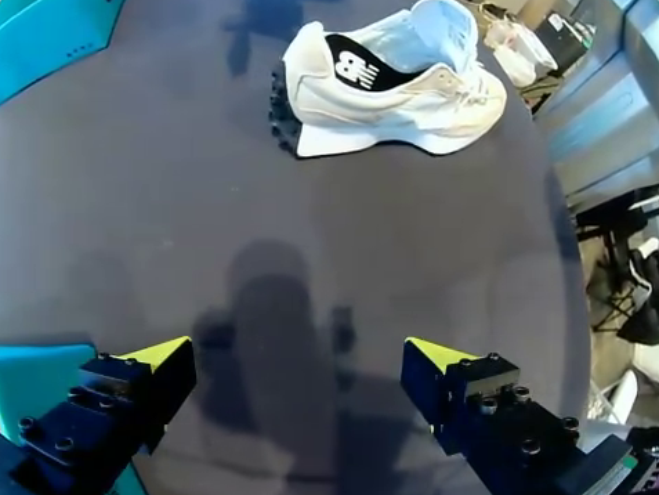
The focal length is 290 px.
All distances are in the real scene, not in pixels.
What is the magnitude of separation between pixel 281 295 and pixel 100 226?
194 millimetres

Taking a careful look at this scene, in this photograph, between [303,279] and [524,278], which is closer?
[303,279]

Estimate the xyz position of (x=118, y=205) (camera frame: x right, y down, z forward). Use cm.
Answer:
(-20.6, -3.9, 23.0)

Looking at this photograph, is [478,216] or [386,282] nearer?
[386,282]

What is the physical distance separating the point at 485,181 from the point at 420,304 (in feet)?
0.572

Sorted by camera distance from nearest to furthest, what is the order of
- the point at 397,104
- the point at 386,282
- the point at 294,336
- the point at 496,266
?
the point at 397,104
the point at 294,336
the point at 386,282
the point at 496,266

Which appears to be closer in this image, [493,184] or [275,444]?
[275,444]

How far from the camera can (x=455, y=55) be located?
213 millimetres

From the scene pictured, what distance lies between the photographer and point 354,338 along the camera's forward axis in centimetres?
25.2

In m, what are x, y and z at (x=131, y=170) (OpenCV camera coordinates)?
(-0.198, -0.076, 0.239)

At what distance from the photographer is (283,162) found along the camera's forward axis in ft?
0.886

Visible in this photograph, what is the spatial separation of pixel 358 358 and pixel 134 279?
0.708 feet

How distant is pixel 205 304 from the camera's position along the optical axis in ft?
0.763

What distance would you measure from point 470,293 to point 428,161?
0.150 m

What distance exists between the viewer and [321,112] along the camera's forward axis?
8.64 inches

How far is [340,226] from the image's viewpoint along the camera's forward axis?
0.269 m

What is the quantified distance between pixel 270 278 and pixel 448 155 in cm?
24.1

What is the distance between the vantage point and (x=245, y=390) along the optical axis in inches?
8.87

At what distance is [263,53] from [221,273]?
10.45 inches

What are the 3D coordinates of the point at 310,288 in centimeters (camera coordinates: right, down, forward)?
(-1.7, 3.6, 25.3)

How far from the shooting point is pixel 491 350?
10.92 inches

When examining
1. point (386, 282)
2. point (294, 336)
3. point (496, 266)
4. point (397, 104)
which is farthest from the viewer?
point (496, 266)

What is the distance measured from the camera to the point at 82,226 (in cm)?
21.8
